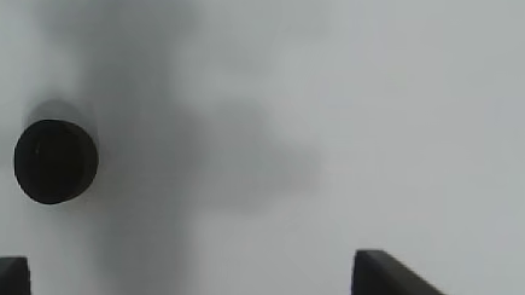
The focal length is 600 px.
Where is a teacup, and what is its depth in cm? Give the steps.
Position in the image: (56, 161)
Edge pixels: (13, 162), (98, 162)
Apparent size = 98 - 13 = 85 px
Actual size: about 4.7 cm
Distance from the camera = focal length * actual size / apparent size = 600 * 4.7 / 85 = 33.2 cm
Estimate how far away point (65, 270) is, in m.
0.361
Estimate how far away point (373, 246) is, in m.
0.306
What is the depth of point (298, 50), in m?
0.317
